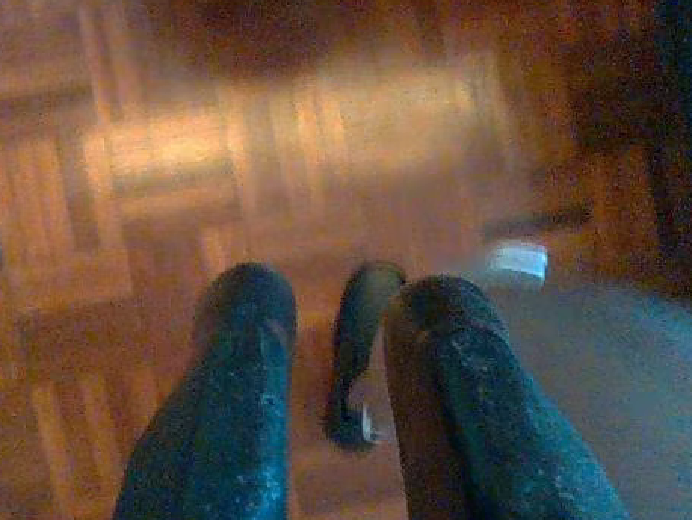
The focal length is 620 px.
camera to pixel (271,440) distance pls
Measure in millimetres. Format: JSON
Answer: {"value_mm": 60}
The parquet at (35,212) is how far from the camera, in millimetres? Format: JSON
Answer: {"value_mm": 594}
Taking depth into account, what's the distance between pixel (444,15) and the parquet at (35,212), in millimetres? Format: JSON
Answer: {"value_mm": 471}
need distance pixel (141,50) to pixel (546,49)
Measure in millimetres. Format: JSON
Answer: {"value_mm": 424}
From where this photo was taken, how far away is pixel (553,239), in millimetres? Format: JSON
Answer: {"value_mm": 660}
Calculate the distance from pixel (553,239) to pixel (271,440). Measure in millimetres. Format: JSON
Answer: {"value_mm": 642}
